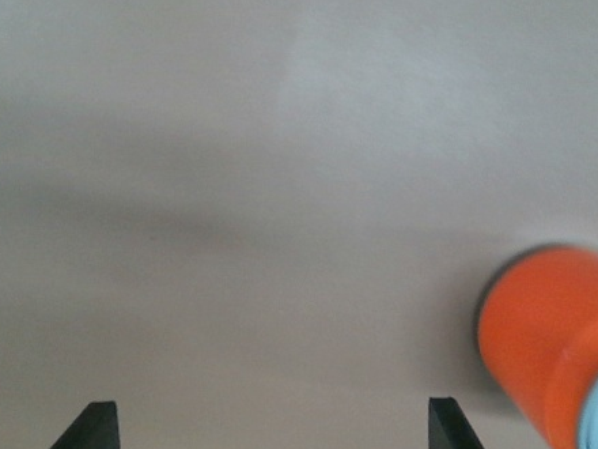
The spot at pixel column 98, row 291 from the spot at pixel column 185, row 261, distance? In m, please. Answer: About 0.100 m.
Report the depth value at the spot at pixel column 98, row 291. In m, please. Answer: About 0.568 m.
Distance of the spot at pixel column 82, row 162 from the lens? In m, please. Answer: About 0.537 m.
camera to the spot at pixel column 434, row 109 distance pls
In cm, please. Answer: About 53.0 cm.
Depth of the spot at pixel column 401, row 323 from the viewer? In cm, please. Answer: About 58.0 cm.
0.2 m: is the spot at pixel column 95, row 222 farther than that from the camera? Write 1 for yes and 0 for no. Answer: 1
